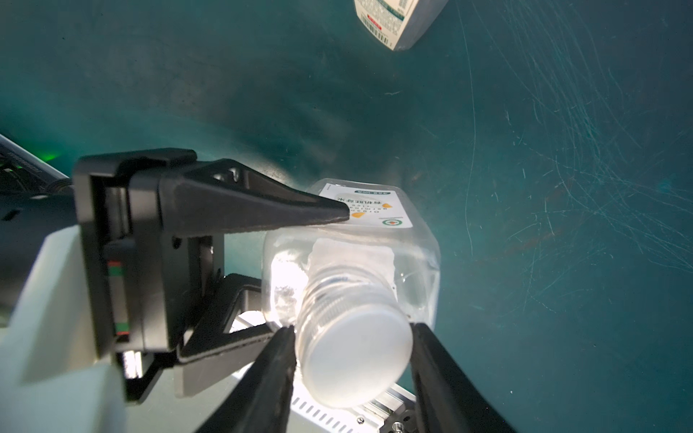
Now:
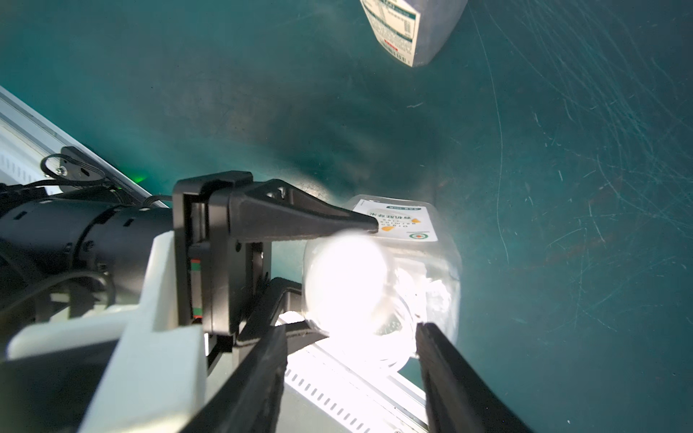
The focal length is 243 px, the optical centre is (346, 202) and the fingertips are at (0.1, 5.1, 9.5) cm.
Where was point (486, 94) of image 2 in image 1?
[464, 87]
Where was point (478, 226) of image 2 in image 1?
[447, 220]
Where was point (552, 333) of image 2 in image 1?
[504, 317]
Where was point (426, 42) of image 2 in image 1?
[417, 22]
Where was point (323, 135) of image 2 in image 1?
[291, 118]
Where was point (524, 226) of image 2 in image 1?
[488, 220]
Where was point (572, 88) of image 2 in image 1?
[541, 90]
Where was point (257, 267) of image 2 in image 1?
[207, 264]
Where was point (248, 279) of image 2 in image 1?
[194, 280]
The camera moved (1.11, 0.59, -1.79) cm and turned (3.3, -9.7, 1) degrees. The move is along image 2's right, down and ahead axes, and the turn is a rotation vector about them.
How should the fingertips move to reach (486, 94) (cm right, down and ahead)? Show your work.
Match in image 1: (464, 87)
Lens distortion: small
Corrected for the turn = (464, 87) rotated by (-3.3, 9.7, -1) degrees = (514, 90)
Shift in x = 514 - 486 = 28 px
Pixels from centre = 514 - 346 = 168 px
Depth = (focal length * move right - pixels from centre * move ahead) / shift = (243 * 1.11 - 168 * (-1.79)) / 28 = (269.73 - (-300.72)) / 28 = 570.45 / 28 = 20.4 cm
Right of the camera: about 11.7 cm
Down from the camera: about -8.5 cm
From the fingertips = (right, down, depth) - fingertips = (11.7, -8.5, 20.4) - (0.1, 5.1, 9.5) = (11.6, -13.6, 10.9) cm
Between the fingers? no
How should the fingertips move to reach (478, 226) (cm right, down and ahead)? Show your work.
Match in image 1: (447, 220)
Lens distortion: small
Corrected for the turn = (447, 220) rotated by (-3.3, 9.7, -1) degrees = (501, 234)
Shift in x = 501 - 478 = 23 px
Pixels from centre = 501 - 346 = 155 px
Depth = (focal length * move right - pixels from centre * move ahead) / shift = (243 * 1.11 - 155 * (-1.79)) / 23 = (269.73 - (-277.45)) / 23 = 547.18 / 23 = 23.8 cm
Right of the camera: about 12.9 cm
Down from the camera: about 2.2 cm
From the fingertips = (right, down, depth) - fingertips = (12.9, 2.2, 23.8) - (0.1, 5.1, 9.5) = (12.8, -2.9, 14.3) cm
Between the fingers? no
